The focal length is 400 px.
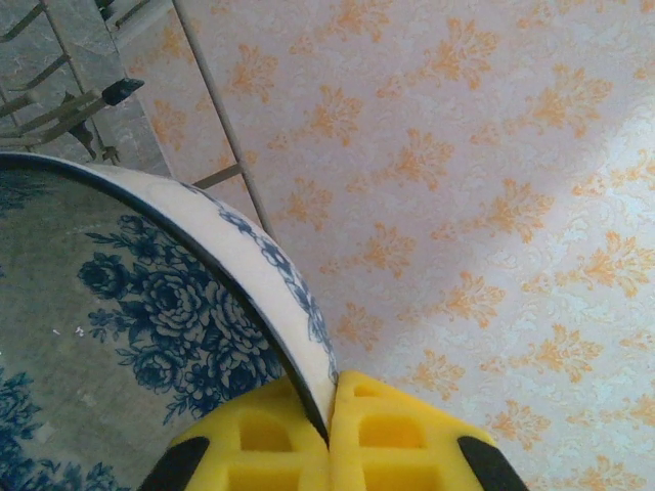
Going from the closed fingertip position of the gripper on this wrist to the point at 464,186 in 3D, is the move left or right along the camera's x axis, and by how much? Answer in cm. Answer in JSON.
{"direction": "right", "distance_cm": 11.9}

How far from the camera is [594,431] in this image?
1.246 ft

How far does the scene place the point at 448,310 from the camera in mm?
397

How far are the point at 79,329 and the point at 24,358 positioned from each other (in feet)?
0.052

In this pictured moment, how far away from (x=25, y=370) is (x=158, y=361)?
0.037 metres

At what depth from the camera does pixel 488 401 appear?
408 mm

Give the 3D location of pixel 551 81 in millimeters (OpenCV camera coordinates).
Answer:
(175, -129, 317)

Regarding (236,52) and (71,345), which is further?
(236,52)

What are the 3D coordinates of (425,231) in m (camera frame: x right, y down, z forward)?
(0.090, -0.010, 0.384)

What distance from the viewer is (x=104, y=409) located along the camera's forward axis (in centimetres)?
13.1

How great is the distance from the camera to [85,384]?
0.426 feet

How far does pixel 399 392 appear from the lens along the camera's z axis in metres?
0.079

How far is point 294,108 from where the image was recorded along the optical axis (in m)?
0.395

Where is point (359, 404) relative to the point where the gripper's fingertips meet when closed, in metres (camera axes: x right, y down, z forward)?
(0.005, -0.005, -0.019)

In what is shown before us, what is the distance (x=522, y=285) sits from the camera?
0.367 metres

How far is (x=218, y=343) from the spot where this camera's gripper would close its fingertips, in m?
0.054

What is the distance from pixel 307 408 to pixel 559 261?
347 millimetres

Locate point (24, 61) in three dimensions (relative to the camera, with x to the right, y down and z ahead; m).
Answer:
(-0.224, -0.132, 0.290)

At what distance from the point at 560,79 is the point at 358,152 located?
0.176 meters

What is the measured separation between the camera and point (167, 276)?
12.7cm

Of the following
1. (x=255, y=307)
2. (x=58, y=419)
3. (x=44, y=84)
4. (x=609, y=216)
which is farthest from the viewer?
(x=609, y=216)

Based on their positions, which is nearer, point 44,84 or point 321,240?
point 44,84

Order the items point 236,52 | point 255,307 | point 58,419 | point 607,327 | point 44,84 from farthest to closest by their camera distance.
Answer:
1. point 236,52
2. point 607,327
3. point 44,84
4. point 58,419
5. point 255,307

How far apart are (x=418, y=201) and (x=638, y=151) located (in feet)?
0.575

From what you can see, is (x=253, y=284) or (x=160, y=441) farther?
(x=160, y=441)

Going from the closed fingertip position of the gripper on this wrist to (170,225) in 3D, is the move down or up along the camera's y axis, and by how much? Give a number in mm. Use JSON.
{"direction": "up", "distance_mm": 38}

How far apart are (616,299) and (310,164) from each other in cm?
30.4
